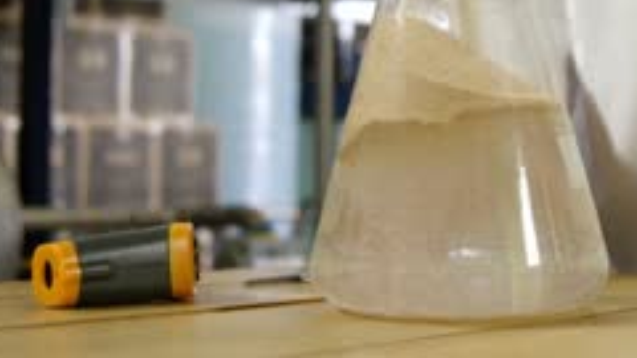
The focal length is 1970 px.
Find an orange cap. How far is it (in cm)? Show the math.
Position in the image: (181, 261)
Edges: (181, 224), (184, 298)
Apparent size = √((184 - 181)² + (298 - 224)²) = 74 px
True size ≈ 3.7 cm
Distance = focal length · true size / apparent size = 1970 · 3.7 / 74 = 98.5 cm
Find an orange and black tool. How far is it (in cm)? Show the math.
Position in the image: (118, 269)
Edges: (33, 279), (197, 258)
Apparent size = √((197 - 33)² + (279 - 258)²) = 165 px
True size ≈ 8.2 cm
Distance = focal length · true size / apparent size = 1970 · 8.2 / 165 = 97.9 cm
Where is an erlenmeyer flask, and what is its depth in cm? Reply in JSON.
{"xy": [455, 104], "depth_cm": 90.1}
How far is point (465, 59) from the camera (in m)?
0.912
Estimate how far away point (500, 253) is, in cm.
88.7
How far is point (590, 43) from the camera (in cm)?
131.2
